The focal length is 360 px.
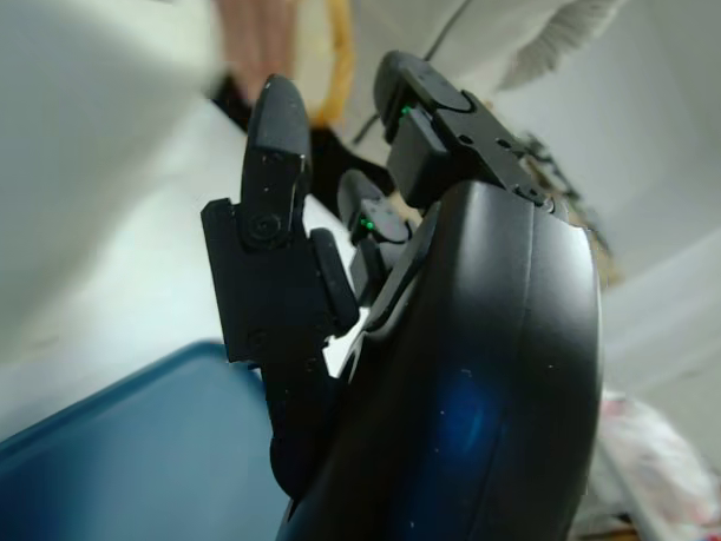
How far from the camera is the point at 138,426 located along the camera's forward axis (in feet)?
0.57

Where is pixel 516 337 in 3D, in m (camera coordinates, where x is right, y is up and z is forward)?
(0.026, -0.011, 0.061)

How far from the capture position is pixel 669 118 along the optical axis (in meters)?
3.33

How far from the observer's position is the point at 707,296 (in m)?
3.37

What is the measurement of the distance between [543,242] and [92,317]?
0.22m

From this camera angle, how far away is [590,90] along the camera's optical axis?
3.19 m

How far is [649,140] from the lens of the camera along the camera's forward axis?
11.250 ft

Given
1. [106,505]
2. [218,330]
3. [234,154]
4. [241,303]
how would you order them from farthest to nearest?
[234,154]
[218,330]
[106,505]
[241,303]

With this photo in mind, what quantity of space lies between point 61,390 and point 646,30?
4265 millimetres

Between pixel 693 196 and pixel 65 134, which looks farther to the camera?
pixel 693 196

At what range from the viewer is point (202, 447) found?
0.631ft

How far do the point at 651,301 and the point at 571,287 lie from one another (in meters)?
4.38

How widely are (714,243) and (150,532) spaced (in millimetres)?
4624

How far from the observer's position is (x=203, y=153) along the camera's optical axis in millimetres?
412

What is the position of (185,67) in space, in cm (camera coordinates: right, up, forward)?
(-4.6, 5.3, 9.1)

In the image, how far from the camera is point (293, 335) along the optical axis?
0.239 feet

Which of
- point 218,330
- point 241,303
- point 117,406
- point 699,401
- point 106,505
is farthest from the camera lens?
point 699,401

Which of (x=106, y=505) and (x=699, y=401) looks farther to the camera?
(x=699, y=401)

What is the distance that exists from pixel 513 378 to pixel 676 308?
4.53m

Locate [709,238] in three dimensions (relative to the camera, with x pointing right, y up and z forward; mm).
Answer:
(3236, 295, 3300)

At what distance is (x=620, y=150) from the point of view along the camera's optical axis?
3.45 meters

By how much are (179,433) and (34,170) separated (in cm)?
15.2
